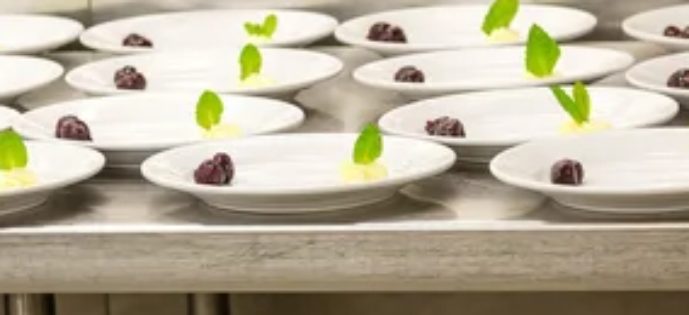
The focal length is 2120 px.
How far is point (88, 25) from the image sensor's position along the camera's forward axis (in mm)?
2825

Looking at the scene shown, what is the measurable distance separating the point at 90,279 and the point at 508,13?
884mm

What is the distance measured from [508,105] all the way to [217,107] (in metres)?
0.30

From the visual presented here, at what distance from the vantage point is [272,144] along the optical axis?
2.01m

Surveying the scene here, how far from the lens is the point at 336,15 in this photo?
2783 mm

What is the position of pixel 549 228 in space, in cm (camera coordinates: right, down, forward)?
(17, 6, 175)

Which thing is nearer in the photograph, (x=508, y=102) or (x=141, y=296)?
(x=508, y=102)

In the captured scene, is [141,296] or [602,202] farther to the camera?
[141,296]

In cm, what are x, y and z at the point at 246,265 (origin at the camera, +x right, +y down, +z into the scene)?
(-8, 9, 180)

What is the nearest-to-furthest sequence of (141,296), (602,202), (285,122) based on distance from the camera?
(602,202), (285,122), (141,296)

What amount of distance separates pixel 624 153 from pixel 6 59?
87 cm

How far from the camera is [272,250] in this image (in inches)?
70.6

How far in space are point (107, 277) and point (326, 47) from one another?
94cm

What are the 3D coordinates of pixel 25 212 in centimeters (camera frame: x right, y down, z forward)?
(-29, 5, 191)

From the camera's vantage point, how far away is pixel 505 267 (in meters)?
1.76

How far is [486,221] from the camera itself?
1.79 meters

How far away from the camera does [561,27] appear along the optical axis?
256 cm

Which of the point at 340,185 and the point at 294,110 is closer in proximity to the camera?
the point at 340,185

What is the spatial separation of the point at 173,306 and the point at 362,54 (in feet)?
1.28

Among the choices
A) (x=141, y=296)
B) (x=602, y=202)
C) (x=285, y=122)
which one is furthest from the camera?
(x=141, y=296)

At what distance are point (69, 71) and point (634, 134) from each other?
2.67ft

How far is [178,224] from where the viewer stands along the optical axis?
1.84 meters

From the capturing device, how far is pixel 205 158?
6.43 feet
